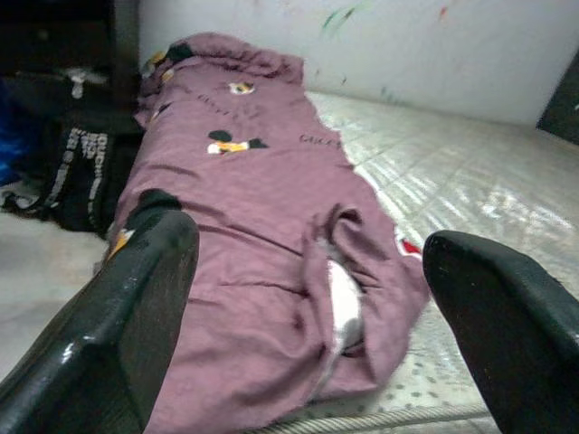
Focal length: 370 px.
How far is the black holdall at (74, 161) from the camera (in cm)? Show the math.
Actual span ≈ 33.2 cm
Edges: (54, 219), (93, 111)
Apparent span = √((93 − 54)² + (219 − 111)²) = 115 px
Depth = focal length × actual span / apparent span = 370 × 33.2 / 115 = 106.8 cm
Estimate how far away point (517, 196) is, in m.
0.908
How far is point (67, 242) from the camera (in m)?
1.016
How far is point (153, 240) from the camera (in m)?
0.079
